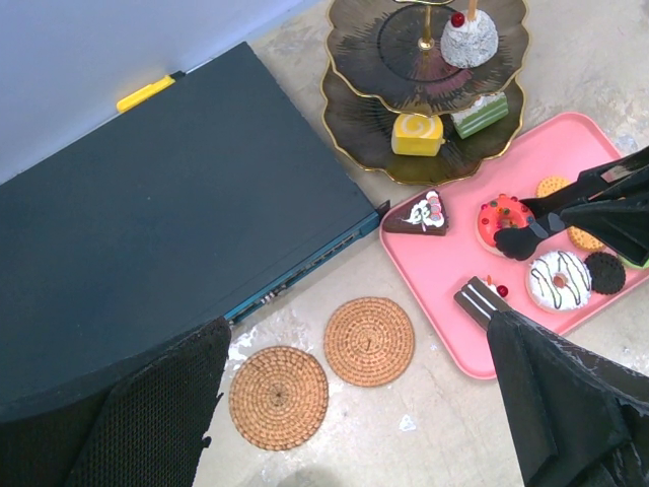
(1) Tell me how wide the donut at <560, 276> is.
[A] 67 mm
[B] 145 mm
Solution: [A]
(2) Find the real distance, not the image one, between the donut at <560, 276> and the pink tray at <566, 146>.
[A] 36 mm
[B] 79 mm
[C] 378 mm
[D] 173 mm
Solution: [D]
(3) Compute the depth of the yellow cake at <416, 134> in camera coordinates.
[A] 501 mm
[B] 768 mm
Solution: [A]
